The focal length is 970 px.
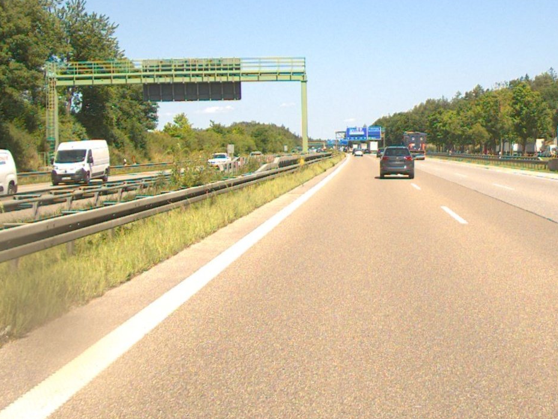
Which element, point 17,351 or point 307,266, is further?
point 307,266

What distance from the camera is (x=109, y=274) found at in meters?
11.2

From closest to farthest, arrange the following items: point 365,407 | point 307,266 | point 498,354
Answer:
point 365,407 < point 498,354 < point 307,266

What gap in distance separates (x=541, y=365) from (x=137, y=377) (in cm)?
293

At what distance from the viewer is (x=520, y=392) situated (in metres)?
6.41

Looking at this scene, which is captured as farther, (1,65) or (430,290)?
(1,65)

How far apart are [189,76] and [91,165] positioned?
21.2 meters

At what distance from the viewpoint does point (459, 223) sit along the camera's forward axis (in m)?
20.9

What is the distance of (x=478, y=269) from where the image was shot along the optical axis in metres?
13.1

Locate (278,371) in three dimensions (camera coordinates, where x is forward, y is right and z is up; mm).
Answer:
(7158, 1, -1114)

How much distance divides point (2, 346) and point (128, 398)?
1870 millimetres

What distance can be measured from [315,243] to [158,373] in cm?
988

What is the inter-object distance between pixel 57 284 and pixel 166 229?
562 centimetres

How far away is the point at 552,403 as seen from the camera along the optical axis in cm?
608

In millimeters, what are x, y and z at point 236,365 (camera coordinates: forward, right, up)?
(7346, -303, -1093)

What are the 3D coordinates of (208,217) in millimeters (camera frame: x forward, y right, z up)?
(18539, -1306, -143)

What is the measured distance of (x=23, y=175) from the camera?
1418 inches

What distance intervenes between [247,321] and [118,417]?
3.31m

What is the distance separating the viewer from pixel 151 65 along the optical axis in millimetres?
80850

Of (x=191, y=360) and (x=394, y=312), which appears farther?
(x=394, y=312)

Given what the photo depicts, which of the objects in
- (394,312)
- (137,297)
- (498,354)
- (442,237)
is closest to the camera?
(498,354)

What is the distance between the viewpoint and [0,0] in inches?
2780

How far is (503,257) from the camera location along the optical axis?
1441cm
